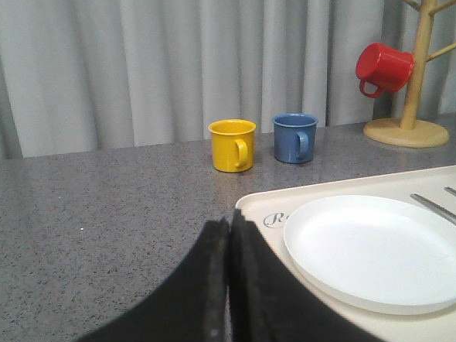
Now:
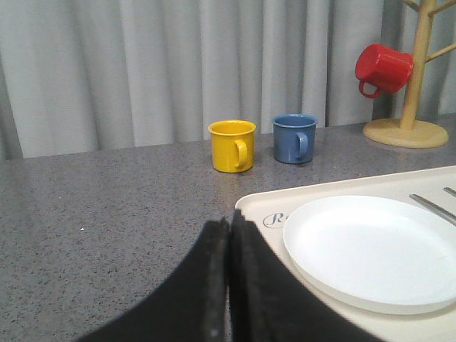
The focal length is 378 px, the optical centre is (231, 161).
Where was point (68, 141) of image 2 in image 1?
[68, 140]
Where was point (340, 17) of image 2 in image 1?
[340, 16]
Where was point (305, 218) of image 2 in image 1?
[306, 218]
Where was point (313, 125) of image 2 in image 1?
[313, 125]
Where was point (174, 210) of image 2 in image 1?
[174, 209]
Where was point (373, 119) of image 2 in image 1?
[374, 119]
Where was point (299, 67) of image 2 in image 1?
[299, 67]
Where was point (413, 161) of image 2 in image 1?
[414, 160]
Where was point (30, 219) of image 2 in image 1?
[30, 219]
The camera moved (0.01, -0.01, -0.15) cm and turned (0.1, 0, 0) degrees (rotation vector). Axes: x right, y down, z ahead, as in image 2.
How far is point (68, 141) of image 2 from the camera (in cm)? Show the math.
Same point in image 1: (68, 140)
Lens distortion: small
Corrected for the turn = (68, 140) rotated by (-0.1, 0, 0) degrees = (68, 141)
Disparity in x = 68 - 68 = 0 px, too small to triangulate
Depth ≈ 71.2 cm
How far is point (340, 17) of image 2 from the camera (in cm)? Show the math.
Same point in image 1: (340, 16)
Lens distortion: small
Corrected for the turn = (340, 16) rotated by (-0.1, 0, 0) degrees = (340, 17)
Disparity in x = 340 - 340 = 0 px, too small to triangulate
Depth ≈ 76.7 cm
